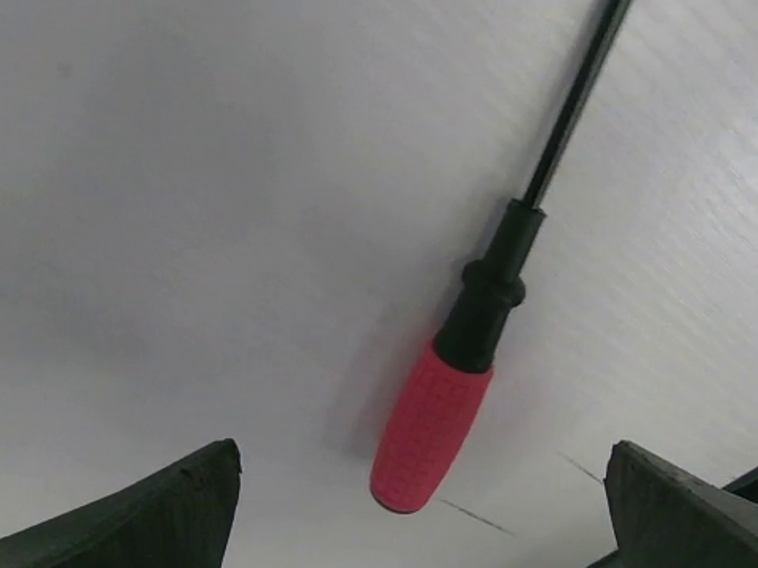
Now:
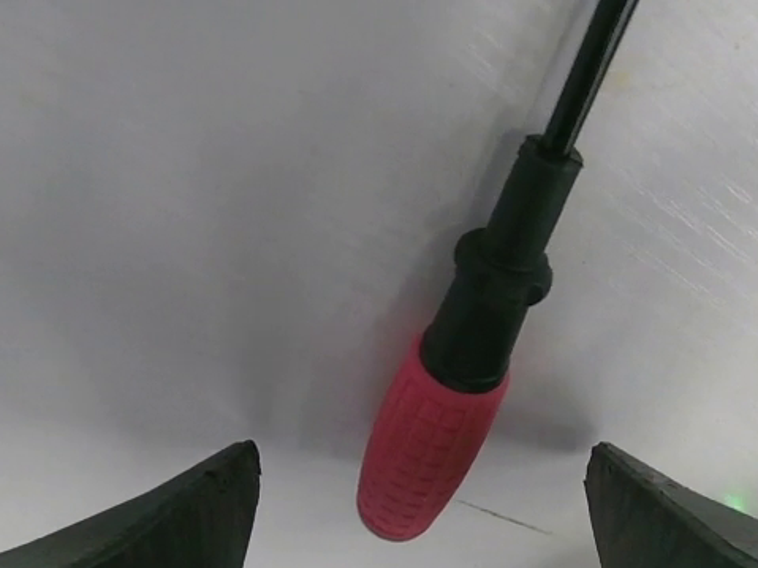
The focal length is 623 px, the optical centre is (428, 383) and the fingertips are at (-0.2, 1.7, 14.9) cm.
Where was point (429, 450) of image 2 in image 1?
[439, 420]
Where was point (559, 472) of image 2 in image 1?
[527, 470]
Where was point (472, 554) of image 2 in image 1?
[448, 559]
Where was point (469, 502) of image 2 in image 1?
[450, 501]
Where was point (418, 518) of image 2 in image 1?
[424, 486]
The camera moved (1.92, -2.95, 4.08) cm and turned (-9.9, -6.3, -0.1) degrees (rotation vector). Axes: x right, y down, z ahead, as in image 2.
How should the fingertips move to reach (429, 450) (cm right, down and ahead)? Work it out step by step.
In image 1: (439, 420)
Lens distortion: small
With the camera's turn undone = (439, 420) rotated by (9.9, 6.3, 0.1) degrees = (508, 312)
Shift in y = 312 - 450 = -138 px
Pixels from centre = 312 - 383 = -71 px
Depth = (focal length * move down - pixels from centre * move ahead) / shift = (623 * (-2.95) - (-71) * 4.08) / (-138) = (-1837.85 - (-289.68)) / (-138) = -1548.17 / (-138) = 11.2 cm
Right of the camera = (x - centre x) * depth / focal length = (429 - 428) * 11.2 / 623 = 0.0 cm
Down from the camera = (y - centre y) * depth / focal length = (450 - 383) * 11.2 / 623 = 1.2 cm
Offset = (right, down, depth) - fingertips = (0.0, 1.2, 11.2) - (-0.2, 1.7, 14.9) = (0.2, -0.5, -3.7) cm
If I closed now, would that point be between the fingertips? no
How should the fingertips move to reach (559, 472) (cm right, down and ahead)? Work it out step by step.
In image 1: (527, 470)
Lens distortion: small
With the camera's turn undone = (527, 470) rotated by (9.9, 6.3, 0.1) degrees = (598, 363)
Shift in y = 363 - 472 = -109 px
Pixels from centre = 363 - 383 = -20 px
Depth = (focal length * move down - pixels from centre * move ahead) / shift = (623 * (-2.95) - (-20) * 4.08) / (-109) = (-1837.85 - (-81.6)) / (-109) = -1756.25 / (-109) = 16.1 cm
Right of the camera = (x - centre x) * depth / focal length = (559 - 428) * 16.1 / 623 = 3.4 cm
Down from the camera = (y - centre y) * depth / focal length = (472 - 383) * 16.1 / 623 = 2.3 cm
Offset = (right, down, depth) - fingertips = (3.4, 2.3, 16.1) - (-0.2, 1.7, 14.9) = (3.6, 0.6, 1.2) cm
If I closed now, would that point be between the fingertips? maybe
